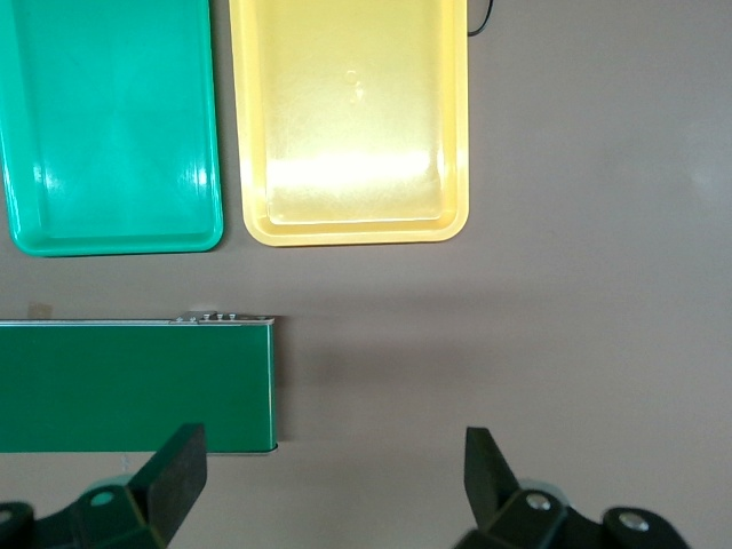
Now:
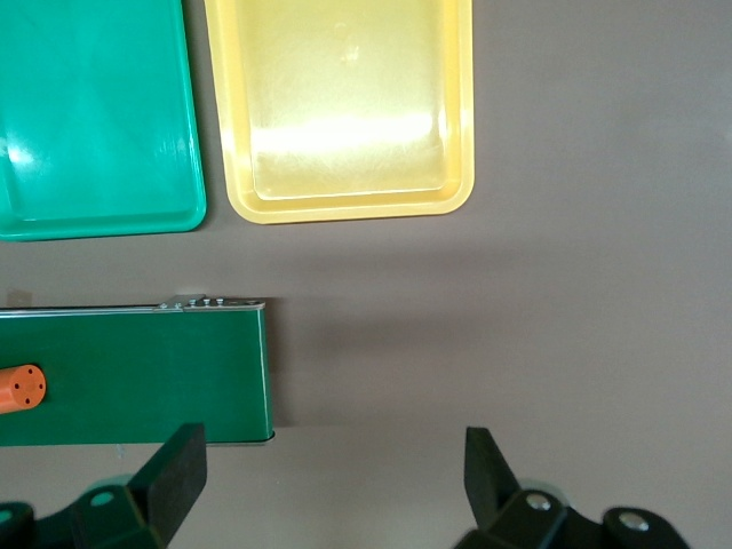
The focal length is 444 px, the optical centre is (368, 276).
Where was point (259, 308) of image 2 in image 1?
[268, 323]
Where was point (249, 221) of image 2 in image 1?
[262, 243]
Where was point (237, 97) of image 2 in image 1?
[256, 132]
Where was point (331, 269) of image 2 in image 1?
[335, 290]
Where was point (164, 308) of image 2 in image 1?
[179, 321]
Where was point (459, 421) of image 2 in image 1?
[453, 438]
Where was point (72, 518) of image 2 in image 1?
on the gripper
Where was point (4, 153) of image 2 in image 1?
[38, 177]
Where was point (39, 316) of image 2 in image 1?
[62, 326]
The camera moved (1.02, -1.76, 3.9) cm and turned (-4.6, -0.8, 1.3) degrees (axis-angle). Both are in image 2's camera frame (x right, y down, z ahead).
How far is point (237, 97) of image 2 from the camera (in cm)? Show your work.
In image 1: (256, 132)
Lens distortion: small
With the camera's turn undone = (256, 132) rotated by (4.6, 0.8, -1.3) degrees = (256, 95)
Parallax in x = 256 - 237 = 19 px
Pixels from centre = 256 - 368 = -112 px
Depth = (focal length * move right - pixels from centre * move ahead) / parallax = (444 * 1.02 - (-112) * 3.9) / 19 = (452.88 - (-436.8)) / 19 = 889.68 / 19 = 46.8 cm
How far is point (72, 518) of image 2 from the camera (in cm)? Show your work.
In image 1: it moves with the camera, so can't triangulate
Depth ~ 10.0 cm
